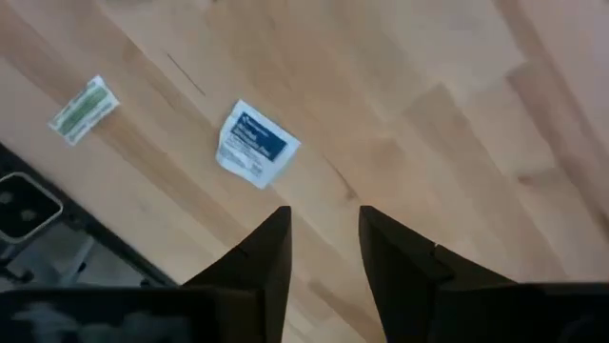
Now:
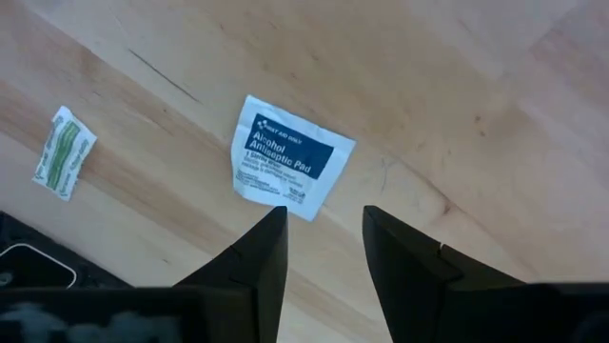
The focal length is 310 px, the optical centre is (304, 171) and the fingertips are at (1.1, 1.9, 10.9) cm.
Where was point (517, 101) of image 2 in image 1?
[394, 137]
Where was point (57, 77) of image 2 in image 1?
[102, 57]
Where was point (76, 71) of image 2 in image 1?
[119, 56]
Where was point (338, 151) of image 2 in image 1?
[289, 146]
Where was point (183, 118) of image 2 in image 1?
[190, 103]
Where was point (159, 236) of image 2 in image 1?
[143, 186]
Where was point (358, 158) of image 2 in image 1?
[300, 153]
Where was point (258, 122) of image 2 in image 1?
[243, 117]
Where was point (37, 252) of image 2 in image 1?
[30, 183]
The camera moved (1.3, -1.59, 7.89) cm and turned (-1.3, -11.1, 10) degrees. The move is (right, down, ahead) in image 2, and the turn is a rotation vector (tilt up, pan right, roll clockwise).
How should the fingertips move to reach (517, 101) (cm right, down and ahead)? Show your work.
In image 1: (394, 137)
Lens distortion: small
Without the rotation = (394, 137) rotated by (1.3, 11.1, -10) degrees = (455, 105)
Parallax in x = 455 - 517 = -62 px
Pixels from centre = 455 - 304 = 151 px
Depth = (focal length * move right - pixels from centre * move ahead) / parallax = (310 * 1.3 - 151 * 7.89) / (-62) = (403 - 1191.39) / (-62) = -788.39 / (-62) = 12.7 cm
Right of the camera = (x - centre x) * depth / focal length = (517 - 304) * 12.7 / 310 = 8.7 cm
Down from the camera = (y - centre y) * depth / focal length = (101 - 171) * 12.7 / 310 = -2.9 cm
From the fingertips = (right, down, depth) - fingertips = (8.7, -2.9, 12.7) - (1.1, 1.9, 10.9) = (7.6, -4.8, 1.8) cm
Is that point where the fingertips would close? no
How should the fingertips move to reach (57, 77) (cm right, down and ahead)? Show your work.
In image 1: (102, 57)
Lens distortion: small
Without the rotation = (102, 57) rotated by (1.3, 11.1, -10) degrees = (163, 90)
Parallax in x = 163 - 57 = 106 px
Pixels from centre = 163 - 304 = -141 px
Depth = (focal length * move right - pixels from centre * move ahead) / parallax = (310 * 1.3 - (-141) * 7.89) / 106 = (403 - (-1112.49)) / 106 = 1515.49 / 106 = 14.3 cm
Right of the camera ≈ -11.6 cm
Down from the camera ≈ -4.4 cm
From the fingertips = (right, down, depth) - fingertips = (-11.6, -4.4, 14.3) - (1.1, 1.9, 10.9) = (-12.7, -6.3, 3.4) cm
Is that point where the fingertips would close? no
